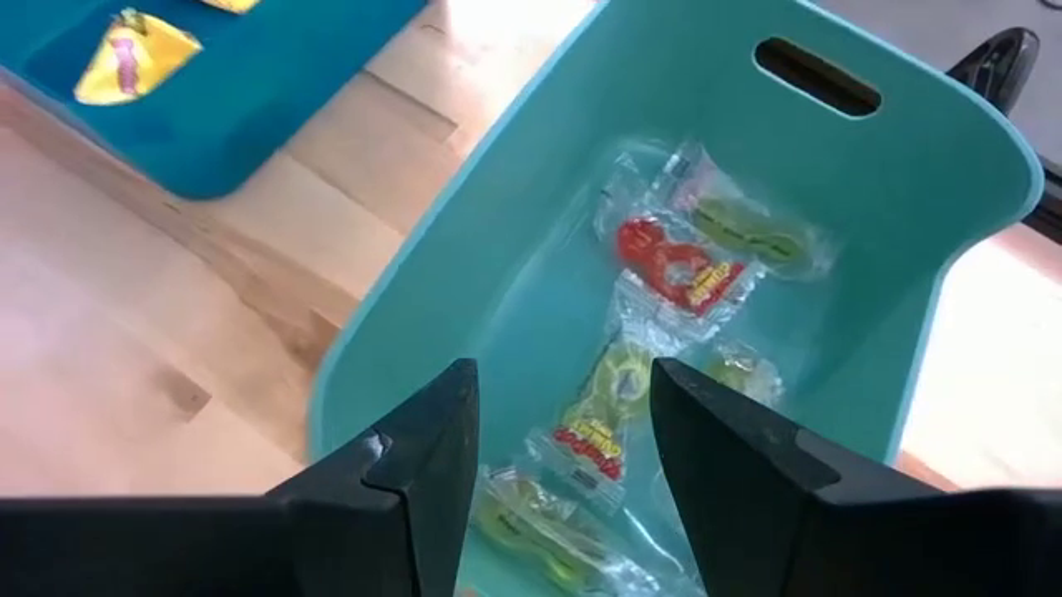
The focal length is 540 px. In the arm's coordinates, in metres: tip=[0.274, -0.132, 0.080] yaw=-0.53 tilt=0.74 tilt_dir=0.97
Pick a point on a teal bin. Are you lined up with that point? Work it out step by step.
Teal bin: at (913, 176)
Where the gripper would land if lowered straight down: (542, 438)
Offset right in the picture ~ 0.128 m
Offset up in the picture ~ 0.086 m
Picture right, in the arm's axes = (cos(yaw), sin(yaw)) = (cos(-0.53), sin(-0.53)) = (0.863, -0.506)
Picture up, in the arm's axes = (-sin(yaw), cos(yaw)) = (0.506, 0.863)
Move = offset right * picture right + offset up * picture up = 0.128 * (0.863, -0.506) + 0.086 * (0.506, 0.863) = (0.154, 0.009) m
New position = tip + move = (0.274, -0.132) + (0.154, 0.009) = (0.428, -0.123) m
Length of the move = sqrt(0.154**2 + 0.009**2) = 0.154 m
Lined up (within 0.02 m)? 0.154 >= 0.02, so no
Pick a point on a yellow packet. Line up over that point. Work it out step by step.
Yellow packet: at (145, 48)
Where the gripper would land if lowered straight down: (542, 438)
Offset right in the picture ~ -0.155 m
Offset up in the picture ~ 0.141 m
Picture right, in the arm's axes = (cos(yaw), sin(yaw)) = (cos(-0.53), sin(-0.53)) = (0.863, -0.506)
Picture up, in the arm's axes = (-sin(yaw), cos(yaw)) = (0.506, 0.863)
Move = offset right * picture right + offset up * picture up = -0.155 * (0.863, -0.506) + 0.141 * (0.506, 0.863) = (-0.062, 0.200) m
New position = tip + move = (0.274, -0.132) + (-0.062, 0.200) = (0.212, 0.068) m
Length of the move = sqrt((-0.062)**2 + 0.200**2) = 0.209 m
Lined up to begin with (within 0.02 m)? 0.209 >= 0.02, so no
